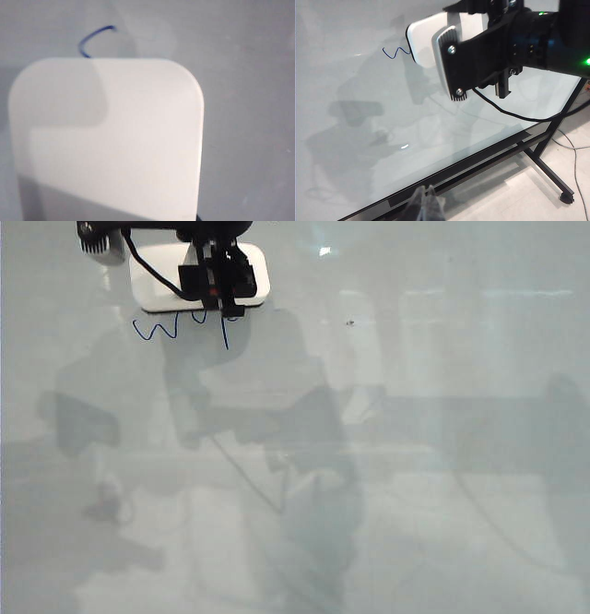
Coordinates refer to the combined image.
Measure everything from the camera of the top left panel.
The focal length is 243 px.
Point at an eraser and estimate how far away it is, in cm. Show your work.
Position in the image: (109, 150)
Edge pixels: (14, 157), (201, 157)
Size in the image = 201 − 14 = 187 px
Physical size ≈ 6.5 cm
Distance from the camera = focal length × physical size / size in the image = 243 × 6.5 / 187 = 8.4 cm
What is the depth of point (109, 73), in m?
0.082
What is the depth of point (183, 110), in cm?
8.5
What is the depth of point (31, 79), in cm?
7.9
